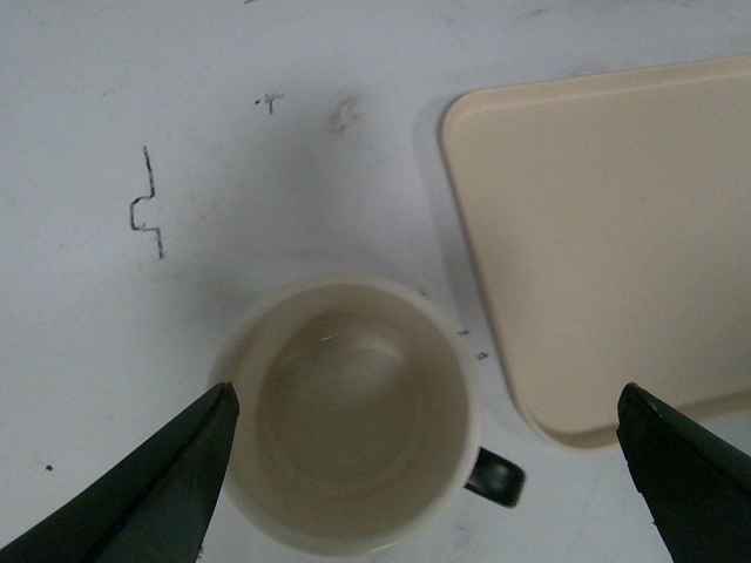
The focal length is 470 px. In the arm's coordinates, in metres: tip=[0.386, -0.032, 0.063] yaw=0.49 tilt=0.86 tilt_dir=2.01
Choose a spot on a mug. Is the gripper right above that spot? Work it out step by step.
Mug: pixel (353, 375)
Going straight down, the gripper lands at: (369, 424)
Gap right in the picture ≈ -0.009 m
Gap up in the picture ≈ 0.024 m
Picture right, in the arm's axes = (cos(yaw), sin(yaw)) = (cos(0.49), sin(0.49)) = (0.882, 0.471)
Picture up, in the arm's axes = (-sin(yaw), cos(yaw)) = (-0.471, 0.882)
Move = gap right × picture right + gap up × picture up = -0.009 × (0.882, 0.471) + 0.024 × (-0.471, 0.882) = (-0.019, 0.017) m
New position = tip + move = (0.386, -0.032) + (-0.019, 0.017) = (0.367, -0.015) m
Length of the move = √((-0.019)² + 0.017²) = 0.025 m
Lined up (within 0.02 m)? 0.025 ≥ 0.02, so no
